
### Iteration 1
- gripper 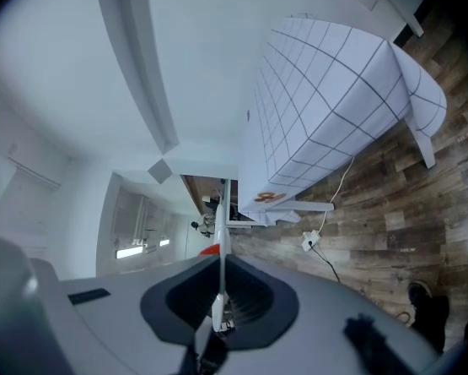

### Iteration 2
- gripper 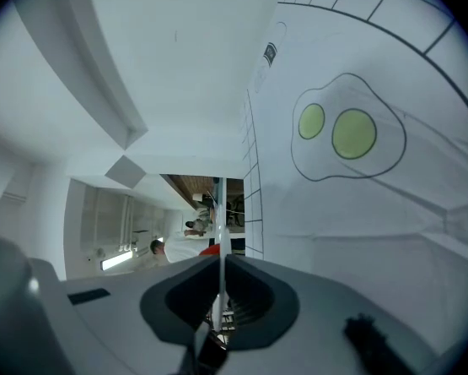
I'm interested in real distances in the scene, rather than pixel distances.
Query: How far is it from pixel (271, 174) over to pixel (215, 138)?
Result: 68.4 centimeters
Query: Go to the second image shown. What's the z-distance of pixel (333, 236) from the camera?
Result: 9.7 centimeters
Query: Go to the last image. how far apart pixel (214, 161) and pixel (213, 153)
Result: 5.9 centimeters
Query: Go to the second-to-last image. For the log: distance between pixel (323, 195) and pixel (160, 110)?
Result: 149.2 centimeters
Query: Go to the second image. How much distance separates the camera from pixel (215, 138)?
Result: 80.9 centimeters
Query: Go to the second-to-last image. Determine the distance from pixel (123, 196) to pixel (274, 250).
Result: 327.9 centimeters
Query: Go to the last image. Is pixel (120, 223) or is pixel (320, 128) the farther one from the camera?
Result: pixel (120, 223)
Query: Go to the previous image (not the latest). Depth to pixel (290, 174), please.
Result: 31.9 centimeters
